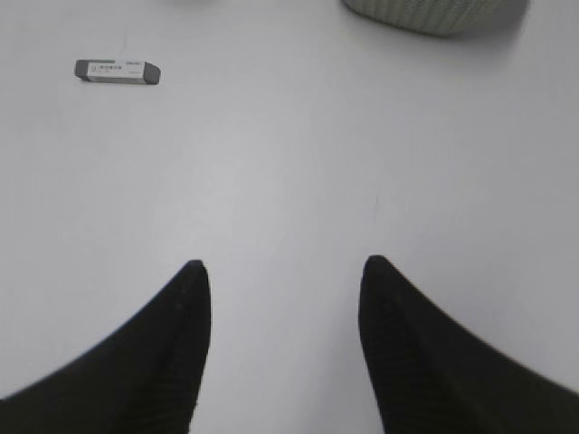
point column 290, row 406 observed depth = 28.7 cm
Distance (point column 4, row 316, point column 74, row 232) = 7.0 cm
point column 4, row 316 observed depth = 30.3 cm
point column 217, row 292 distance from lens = 30.7 cm
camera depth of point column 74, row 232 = 32.0 cm
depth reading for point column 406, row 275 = 31.1 cm
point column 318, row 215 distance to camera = 32.4 cm
